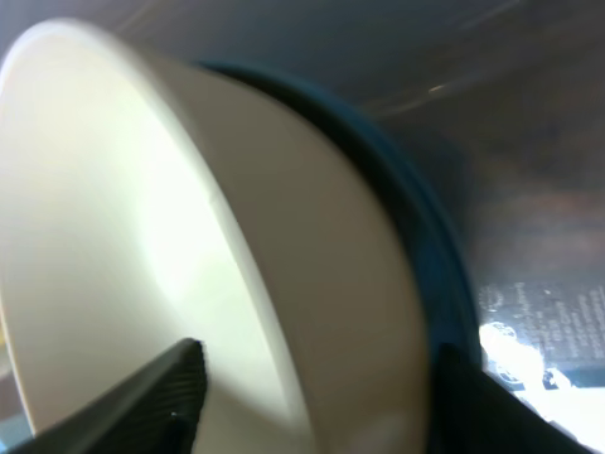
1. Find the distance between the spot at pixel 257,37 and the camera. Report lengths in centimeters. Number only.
20.6
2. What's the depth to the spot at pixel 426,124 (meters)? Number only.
0.167
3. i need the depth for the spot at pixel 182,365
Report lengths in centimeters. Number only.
8.0
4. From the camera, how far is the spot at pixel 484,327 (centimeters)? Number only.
16.3
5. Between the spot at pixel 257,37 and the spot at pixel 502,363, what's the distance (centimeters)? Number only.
18.7
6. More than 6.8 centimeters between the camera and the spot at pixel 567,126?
Yes
